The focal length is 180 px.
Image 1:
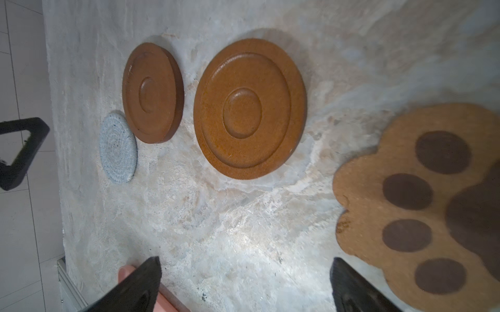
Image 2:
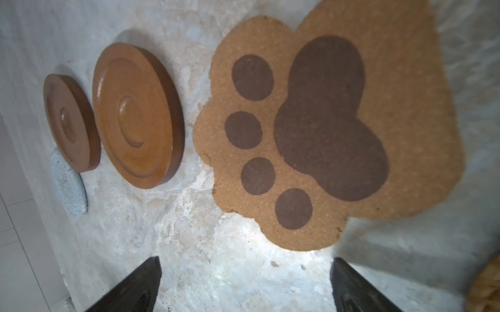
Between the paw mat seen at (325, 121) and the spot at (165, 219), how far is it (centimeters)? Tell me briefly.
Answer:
Roughly 16.3 centimetres.
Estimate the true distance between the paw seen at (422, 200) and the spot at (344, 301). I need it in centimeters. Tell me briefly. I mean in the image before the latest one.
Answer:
Roughly 7.6 centimetres in a straight line.
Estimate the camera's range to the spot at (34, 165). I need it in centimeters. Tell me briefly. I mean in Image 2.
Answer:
Estimated at 37.6 centimetres.
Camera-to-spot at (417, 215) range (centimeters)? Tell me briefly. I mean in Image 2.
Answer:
Estimated at 7.6 centimetres.
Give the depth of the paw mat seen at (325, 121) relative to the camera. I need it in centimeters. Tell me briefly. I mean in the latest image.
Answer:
7.9 centimetres, roughly.
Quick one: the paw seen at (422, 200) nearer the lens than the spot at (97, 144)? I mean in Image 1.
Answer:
yes
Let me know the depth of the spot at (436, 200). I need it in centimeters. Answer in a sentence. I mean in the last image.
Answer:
I'd say 7.0 centimetres.
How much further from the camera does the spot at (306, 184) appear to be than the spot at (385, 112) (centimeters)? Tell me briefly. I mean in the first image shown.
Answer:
Approximately 3.2 centimetres.
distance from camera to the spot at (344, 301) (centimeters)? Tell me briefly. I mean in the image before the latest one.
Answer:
Depth: 8.0 centimetres.
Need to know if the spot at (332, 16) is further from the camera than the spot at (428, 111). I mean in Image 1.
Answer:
yes
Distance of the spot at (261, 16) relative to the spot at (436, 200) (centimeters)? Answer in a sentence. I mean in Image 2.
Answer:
I'd say 10.6 centimetres.
